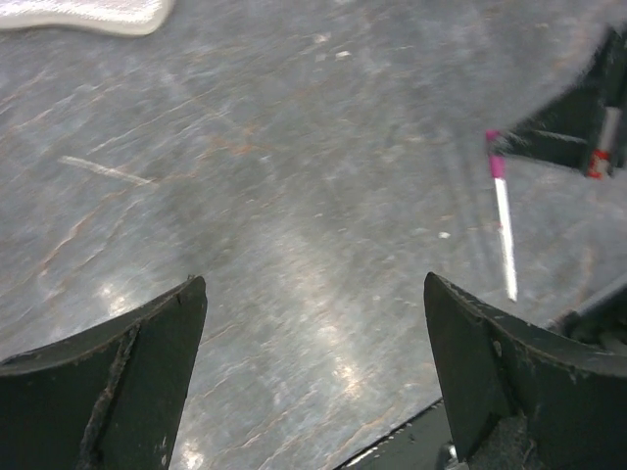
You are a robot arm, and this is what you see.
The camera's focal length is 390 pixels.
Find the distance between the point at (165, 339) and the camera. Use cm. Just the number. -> 11.4
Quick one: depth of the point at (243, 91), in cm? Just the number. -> 33.1
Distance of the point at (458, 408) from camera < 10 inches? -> Yes.
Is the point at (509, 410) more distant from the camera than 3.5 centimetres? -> Yes.
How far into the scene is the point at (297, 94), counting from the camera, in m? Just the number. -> 0.347
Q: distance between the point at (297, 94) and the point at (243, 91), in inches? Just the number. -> 1.9
